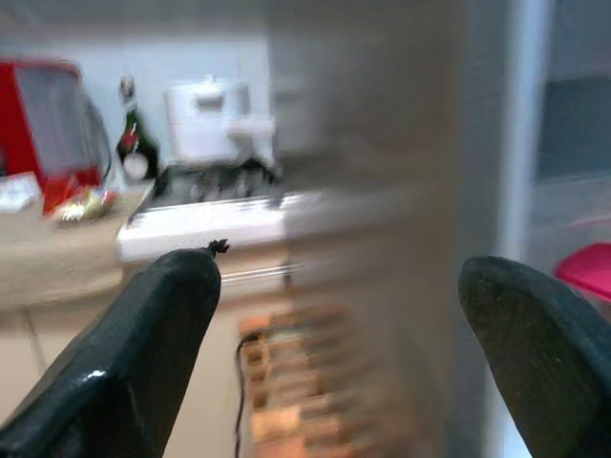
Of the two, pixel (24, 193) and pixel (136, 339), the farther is pixel (24, 193).
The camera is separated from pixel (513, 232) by 0.15 meters.
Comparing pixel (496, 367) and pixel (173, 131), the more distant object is pixel (173, 131).
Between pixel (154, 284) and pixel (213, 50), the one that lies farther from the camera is pixel (213, 50).
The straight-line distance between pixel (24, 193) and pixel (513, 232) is 0.94 meters.
